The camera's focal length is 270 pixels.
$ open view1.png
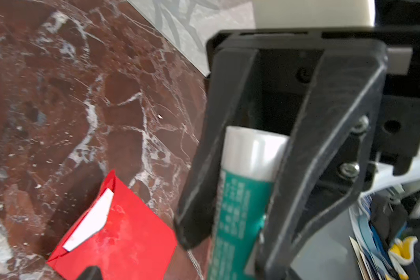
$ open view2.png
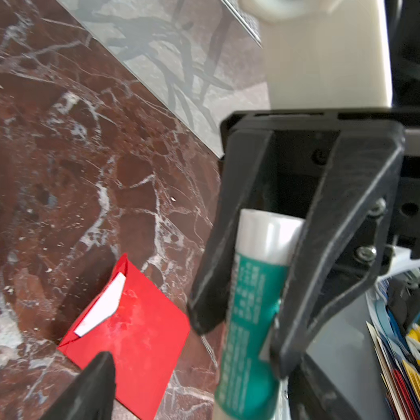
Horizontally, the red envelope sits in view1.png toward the left.
